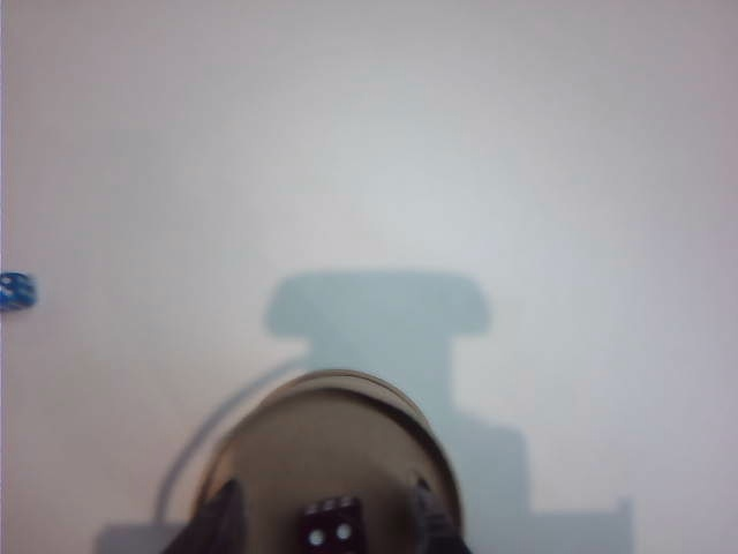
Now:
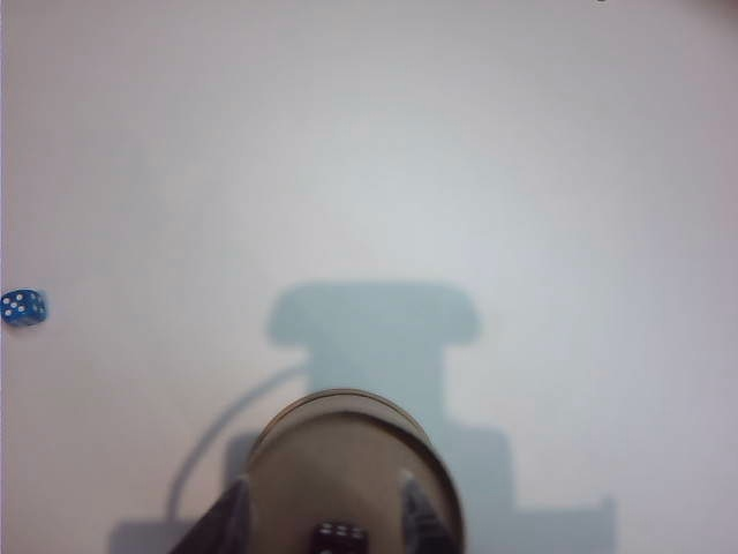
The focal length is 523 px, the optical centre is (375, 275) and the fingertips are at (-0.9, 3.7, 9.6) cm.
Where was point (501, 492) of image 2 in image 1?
[513, 491]
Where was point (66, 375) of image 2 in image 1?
[56, 364]
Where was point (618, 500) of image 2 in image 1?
[633, 501]
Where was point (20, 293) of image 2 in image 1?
[7, 276]
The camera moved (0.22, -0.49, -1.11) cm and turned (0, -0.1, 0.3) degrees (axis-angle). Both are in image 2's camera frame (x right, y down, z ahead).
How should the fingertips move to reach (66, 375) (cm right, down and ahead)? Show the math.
In image 1: (56, 364)
Lens distortion: small
Corrected for the turn = (56, 364) rotated by (0, 0.1, -0.3) degrees = (58, 366)
Shift in y = 366 - 375 = -9 px, too small to triangulate
Estimated depth ≈ 20.7 cm
Right of the camera = (x - centre x) × depth / focal length = (66 - 375) × 20.7 / 523 = -12.2 cm
Down from the camera = (y - centre y) × depth / focal length = (375 - 275) × 20.7 / 523 = 4.0 cm
Offset = (right, down, depth) - fingertips = (-12.2, 4.0, 20.7) - (-0.9, 3.7, 9.6) = (-11.3, 0.3, 11.1) cm
If I closed now, would that point be between the fingertips? no
